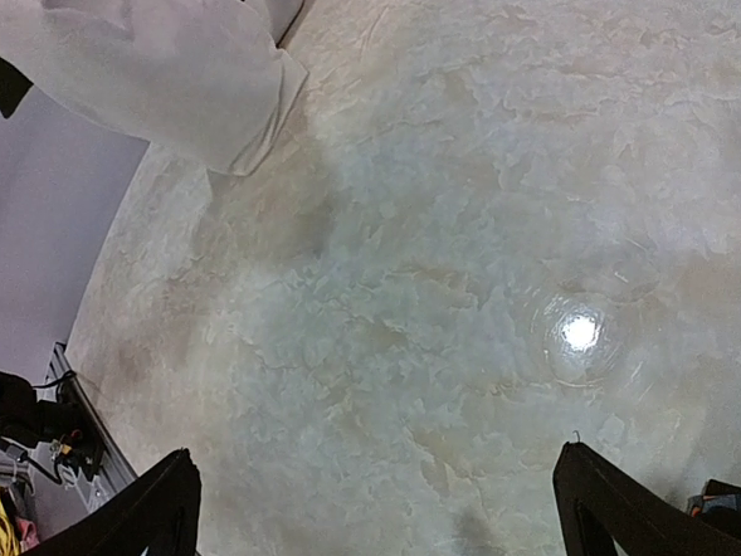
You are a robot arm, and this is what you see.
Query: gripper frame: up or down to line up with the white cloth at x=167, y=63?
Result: Up.
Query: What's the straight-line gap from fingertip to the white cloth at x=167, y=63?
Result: 13.7 inches.
